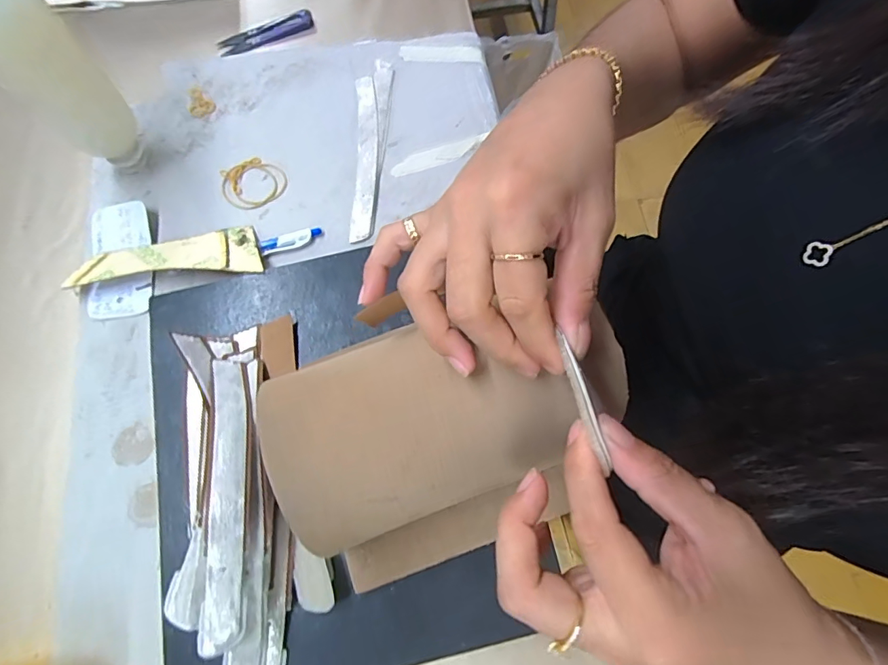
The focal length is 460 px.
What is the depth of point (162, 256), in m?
0.389
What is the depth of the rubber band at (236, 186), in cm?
42.6
